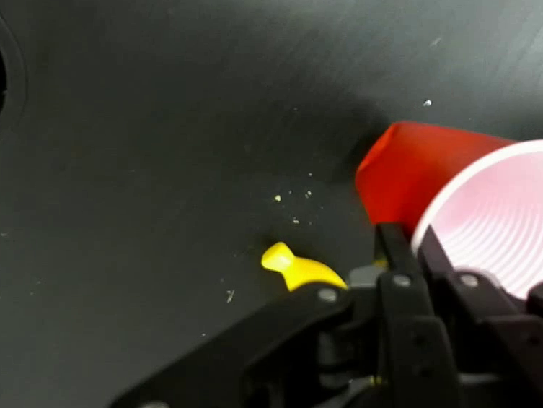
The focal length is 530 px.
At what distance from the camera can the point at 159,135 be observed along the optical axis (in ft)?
0.872

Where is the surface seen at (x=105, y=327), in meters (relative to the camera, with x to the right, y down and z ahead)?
(-0.092, 0.069, 0.304)

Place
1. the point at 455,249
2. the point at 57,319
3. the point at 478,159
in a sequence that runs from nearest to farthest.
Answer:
the point at 478,159, the point at 455,249, the point at 57,319

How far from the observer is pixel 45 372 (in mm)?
313

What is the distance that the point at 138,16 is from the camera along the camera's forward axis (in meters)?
0.245

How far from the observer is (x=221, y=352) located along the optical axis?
0.333ft

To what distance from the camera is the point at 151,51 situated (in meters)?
0.251

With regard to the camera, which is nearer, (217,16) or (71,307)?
(217,16)

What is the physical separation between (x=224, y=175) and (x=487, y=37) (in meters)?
0.150

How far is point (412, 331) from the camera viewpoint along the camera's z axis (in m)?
0.099

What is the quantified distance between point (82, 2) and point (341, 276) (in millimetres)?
191

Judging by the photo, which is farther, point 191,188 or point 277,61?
point 191,188

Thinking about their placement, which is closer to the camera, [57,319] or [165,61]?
[165,61]

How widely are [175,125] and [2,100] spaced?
0.079 metres

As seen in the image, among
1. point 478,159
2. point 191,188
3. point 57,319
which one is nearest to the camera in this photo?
point 478,159

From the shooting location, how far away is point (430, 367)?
8.9 centimetres

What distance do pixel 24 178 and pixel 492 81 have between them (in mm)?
240

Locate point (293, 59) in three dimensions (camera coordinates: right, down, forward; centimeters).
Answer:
(1.1, -7.0, 25.6)

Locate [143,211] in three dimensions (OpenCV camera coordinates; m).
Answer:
(-0.066, 0.004, 0.280)

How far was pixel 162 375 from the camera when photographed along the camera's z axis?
0.316 feet

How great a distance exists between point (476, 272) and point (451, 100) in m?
0.163

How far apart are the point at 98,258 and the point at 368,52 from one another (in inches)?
6.95

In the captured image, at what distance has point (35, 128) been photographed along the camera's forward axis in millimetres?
260
